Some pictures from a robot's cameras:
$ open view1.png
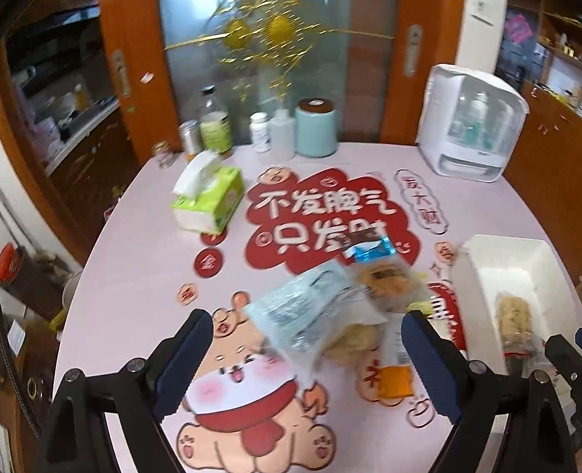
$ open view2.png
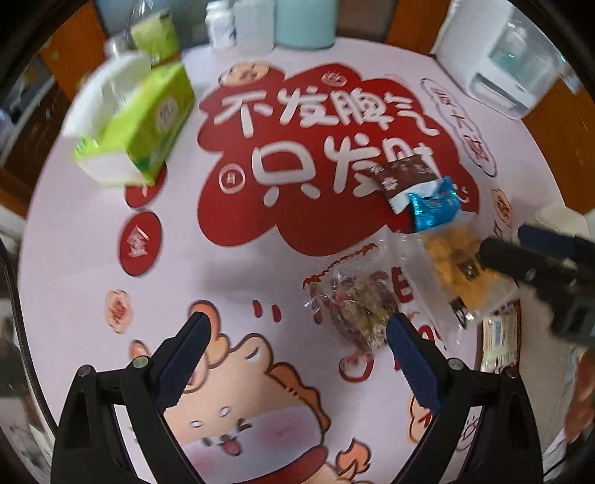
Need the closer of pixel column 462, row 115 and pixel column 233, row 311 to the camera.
pixel column 233, row 311
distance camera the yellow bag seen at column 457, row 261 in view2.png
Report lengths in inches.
5.5
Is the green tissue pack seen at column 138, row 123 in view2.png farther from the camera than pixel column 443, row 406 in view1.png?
yes
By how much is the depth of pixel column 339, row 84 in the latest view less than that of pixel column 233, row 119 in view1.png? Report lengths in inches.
16.6
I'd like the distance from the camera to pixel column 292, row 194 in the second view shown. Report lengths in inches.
7.7
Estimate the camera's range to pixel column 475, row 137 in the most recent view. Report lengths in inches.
9.7
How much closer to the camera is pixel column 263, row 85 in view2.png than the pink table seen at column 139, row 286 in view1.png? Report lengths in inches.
6.2
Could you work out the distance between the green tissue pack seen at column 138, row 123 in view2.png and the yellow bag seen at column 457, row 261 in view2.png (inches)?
11.2
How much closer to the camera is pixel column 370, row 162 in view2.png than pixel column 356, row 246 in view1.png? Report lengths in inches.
7.9
